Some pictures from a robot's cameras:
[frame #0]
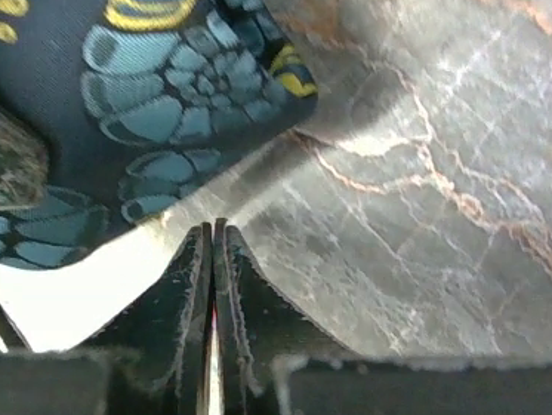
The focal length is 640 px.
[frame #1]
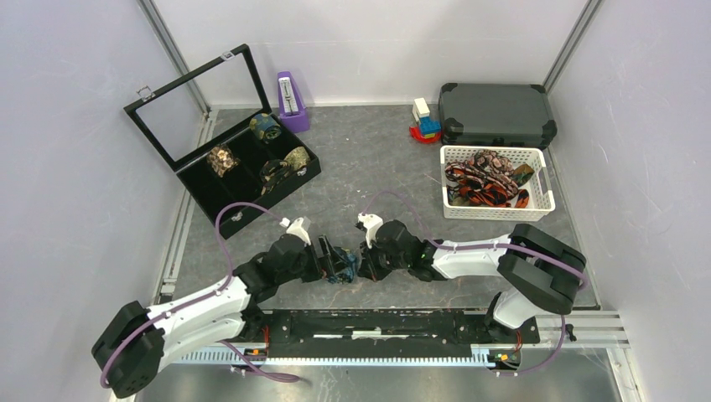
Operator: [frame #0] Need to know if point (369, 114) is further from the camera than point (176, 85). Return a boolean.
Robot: True
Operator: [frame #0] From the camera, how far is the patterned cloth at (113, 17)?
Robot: 3.7 inches.
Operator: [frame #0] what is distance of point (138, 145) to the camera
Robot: 4.3 inches.
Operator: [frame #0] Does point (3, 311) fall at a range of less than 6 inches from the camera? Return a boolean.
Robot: False
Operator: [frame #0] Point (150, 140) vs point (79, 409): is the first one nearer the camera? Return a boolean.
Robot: False
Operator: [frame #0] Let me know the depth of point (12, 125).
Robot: 3.8 inches.
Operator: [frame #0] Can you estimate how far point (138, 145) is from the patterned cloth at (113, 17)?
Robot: 1.0 inches.
